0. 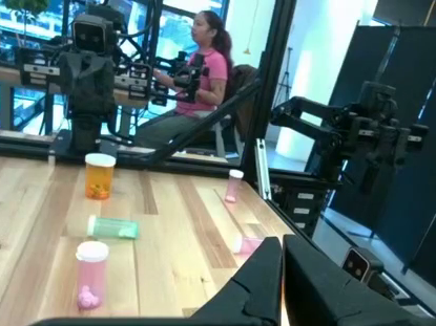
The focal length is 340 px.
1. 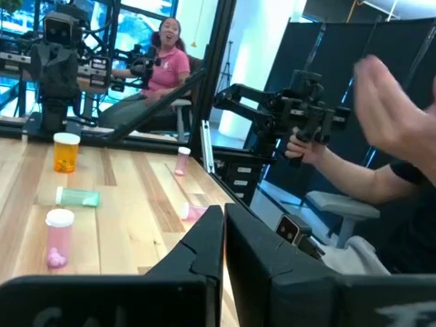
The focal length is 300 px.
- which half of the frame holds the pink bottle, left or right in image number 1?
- left
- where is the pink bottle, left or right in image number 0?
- left
